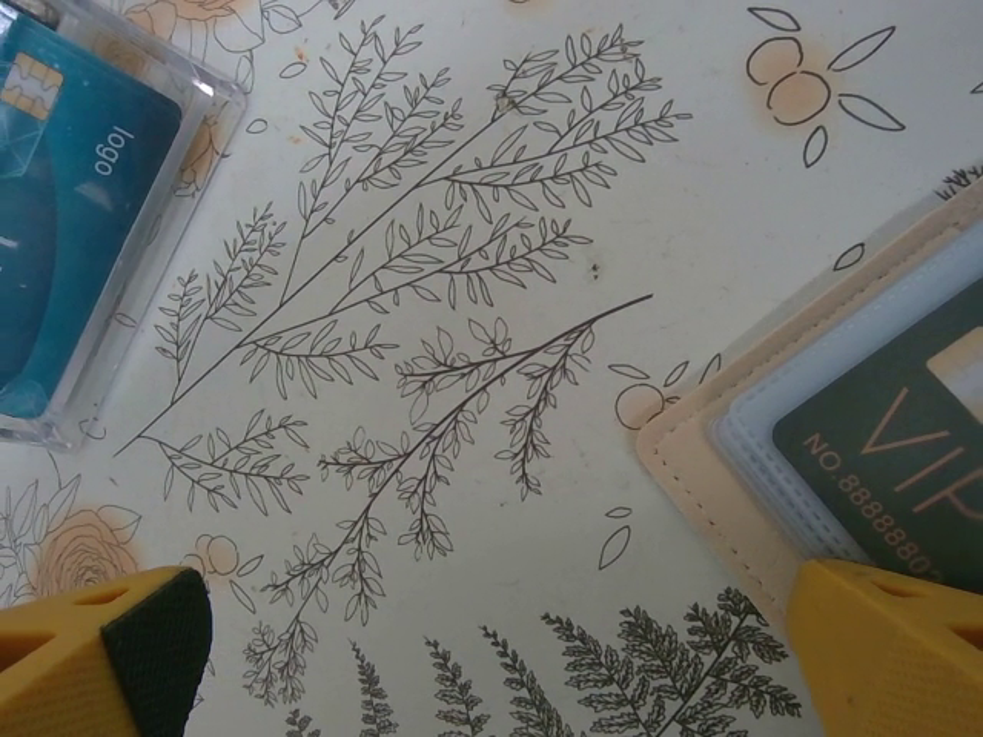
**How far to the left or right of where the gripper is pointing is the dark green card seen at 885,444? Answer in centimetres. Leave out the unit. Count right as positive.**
+5.6

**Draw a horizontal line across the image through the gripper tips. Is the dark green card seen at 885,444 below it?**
no

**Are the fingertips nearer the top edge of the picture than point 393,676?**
yes

